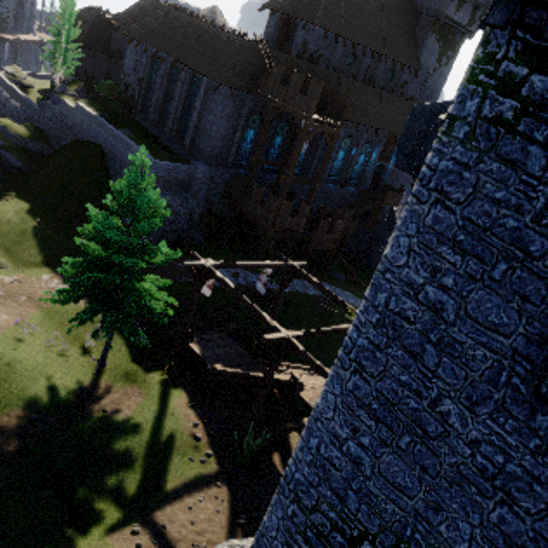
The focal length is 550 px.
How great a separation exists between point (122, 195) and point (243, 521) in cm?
1463

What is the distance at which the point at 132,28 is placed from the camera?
4934cm

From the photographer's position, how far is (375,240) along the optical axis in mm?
57244

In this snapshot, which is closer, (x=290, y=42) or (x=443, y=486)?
(x=443, y=486)

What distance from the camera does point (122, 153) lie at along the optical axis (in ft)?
138

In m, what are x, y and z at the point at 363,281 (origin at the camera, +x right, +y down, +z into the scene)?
(8.94, 0.88, 54.79)

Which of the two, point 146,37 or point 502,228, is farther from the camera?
point 146,37

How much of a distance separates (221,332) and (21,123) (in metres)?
35.5

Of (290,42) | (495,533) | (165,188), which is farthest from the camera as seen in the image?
(290,42)

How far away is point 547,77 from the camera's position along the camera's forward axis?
27.1ft

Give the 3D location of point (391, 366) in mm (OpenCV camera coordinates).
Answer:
(2216, 1759, 10267)

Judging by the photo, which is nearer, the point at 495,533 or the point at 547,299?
the point at 547,299

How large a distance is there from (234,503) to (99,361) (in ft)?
34.3

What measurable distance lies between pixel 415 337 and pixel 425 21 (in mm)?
53916

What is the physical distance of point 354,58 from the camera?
50931 millimetres

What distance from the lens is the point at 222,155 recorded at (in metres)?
43.2

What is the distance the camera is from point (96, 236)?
79.5 feet

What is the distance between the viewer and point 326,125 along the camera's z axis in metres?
38.2

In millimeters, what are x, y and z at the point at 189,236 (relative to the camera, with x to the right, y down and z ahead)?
(-6169, -2667, 41724)

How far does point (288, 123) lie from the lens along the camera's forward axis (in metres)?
45.7

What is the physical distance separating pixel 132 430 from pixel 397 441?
16.8 metres

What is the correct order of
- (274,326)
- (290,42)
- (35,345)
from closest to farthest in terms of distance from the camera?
1. (274,326)
2. (35,345)
3. (290,42)

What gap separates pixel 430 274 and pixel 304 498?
5.83 meters
